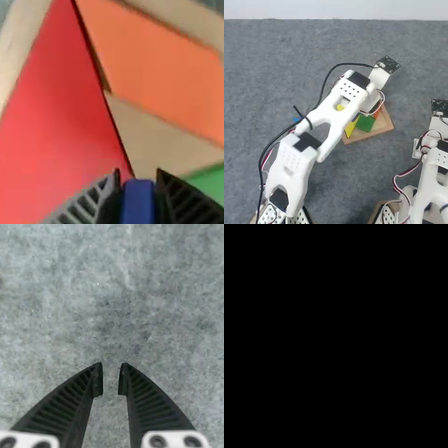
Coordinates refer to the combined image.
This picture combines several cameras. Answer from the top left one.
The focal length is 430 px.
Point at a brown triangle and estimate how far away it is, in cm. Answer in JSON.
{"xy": [164, 147], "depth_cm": 13.2}
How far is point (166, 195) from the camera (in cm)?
11.1
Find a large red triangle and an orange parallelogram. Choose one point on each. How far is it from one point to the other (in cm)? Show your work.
Large red triangle: at (50, 138), depth ≈ 13.0 cm
Orange parallelogram: at (164, 71), depth ≈ 12.4 cm
Offset in the image plane ≈ 3.9 cm
Depth offset = 13.0 - 12.4 = 0.6 cm
Distance = √(offset in the image plane² + depth offset²) = √(3.9² + 0.6²) = 3.9 cm
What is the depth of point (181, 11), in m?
0.12
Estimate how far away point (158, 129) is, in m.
0.13
